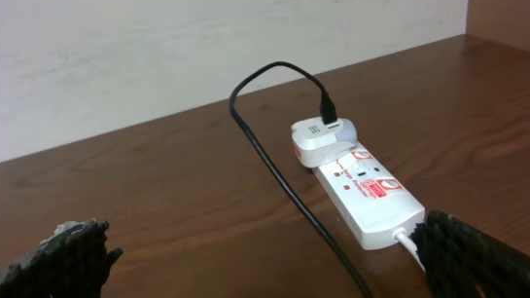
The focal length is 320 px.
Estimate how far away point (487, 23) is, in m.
0.601
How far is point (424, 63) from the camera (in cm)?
57.3
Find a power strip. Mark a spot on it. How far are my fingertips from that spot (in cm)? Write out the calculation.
Where the fingertips would meet: at (254, 246), depth ≈ 9.5 cm
Power strip: at (381, 210), depth ≈ 27.6 cm
Ahead = object depth - fingertip depth = 27.6 - 9.5 = 18.1 cm
Right of the fingertips ≈ 11.2 cm
Down from the fingertips ≈ 3.6 cm
Total distance = √(ahead² + right² + down²) = √(18.1² + 11.2² + 3.6²) = 21.6 cm
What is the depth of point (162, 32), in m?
0.541
